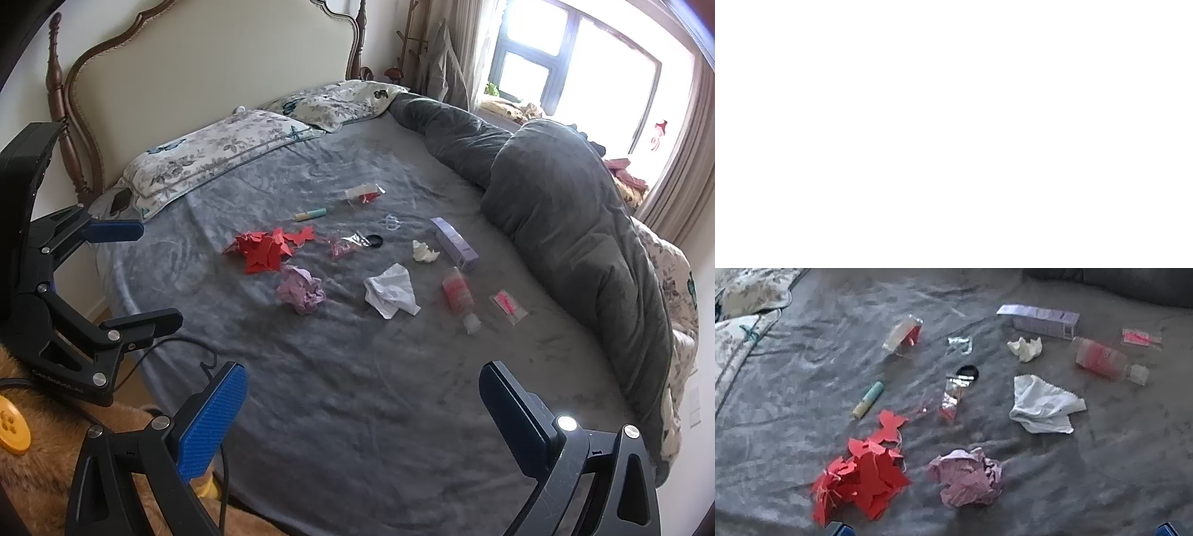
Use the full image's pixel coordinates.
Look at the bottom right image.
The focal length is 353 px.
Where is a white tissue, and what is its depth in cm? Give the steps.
Position in the image: (1043, 411)
Edge pixels: (1014, 395), (1071, 422)
Apparent size = √((1071 − 1014)² + (422 − 395)²) = 63 px
Real size ≈ 8.7 cm
Depth = focal length × real size / apparent size = 353 × 8.7 / 63 = 48.7 cm
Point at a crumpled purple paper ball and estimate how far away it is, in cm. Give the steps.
Position in the image: (969, 478)
Edge pixels: (937, 480), (1001, 474)
Apparent size = √((1001 − 937)² + (480 − 474)²) = 64 px
Real size ≈ 7.0 cm
Depth = focal length × real size / apparent size = 353 × 7.0 / 64 = 38.6 cm
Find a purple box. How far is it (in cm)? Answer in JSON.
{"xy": [1041, 320], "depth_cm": 57.4}
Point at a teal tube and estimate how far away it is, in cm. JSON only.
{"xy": [867, 400], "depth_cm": 50.2}
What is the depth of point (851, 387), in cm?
54.1
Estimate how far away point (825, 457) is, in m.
0.44
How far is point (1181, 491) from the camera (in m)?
0.36
